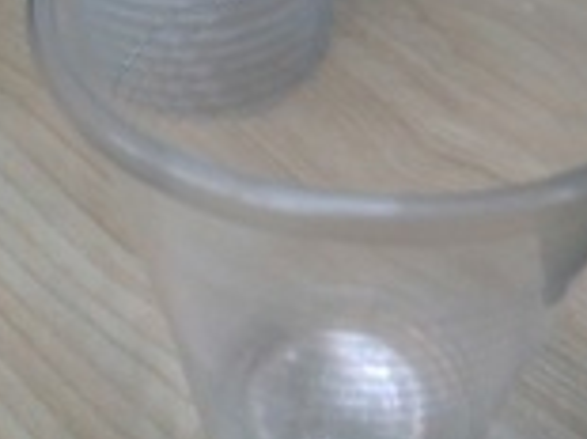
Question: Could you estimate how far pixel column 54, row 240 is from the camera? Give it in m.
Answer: about 0.179 m

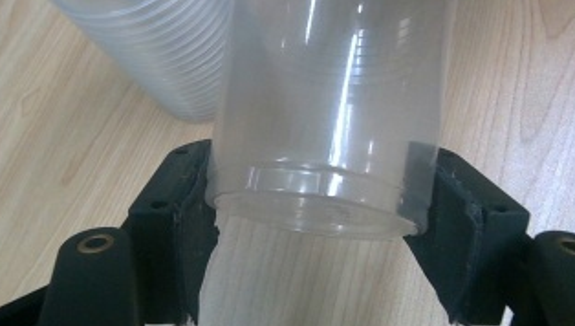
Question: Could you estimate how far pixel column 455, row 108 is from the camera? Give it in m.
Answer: about 0.198 m

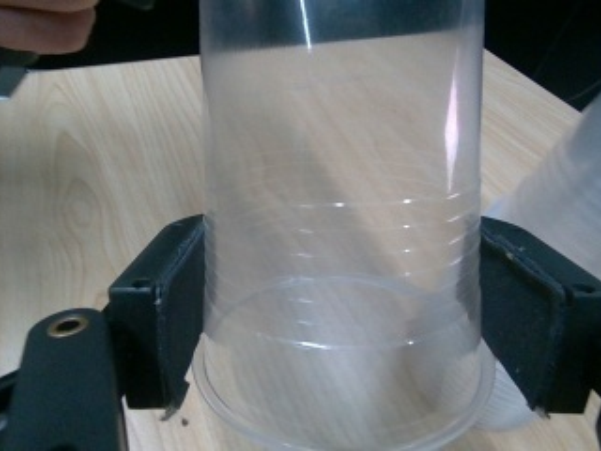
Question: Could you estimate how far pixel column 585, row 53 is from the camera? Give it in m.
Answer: about 1.125 m

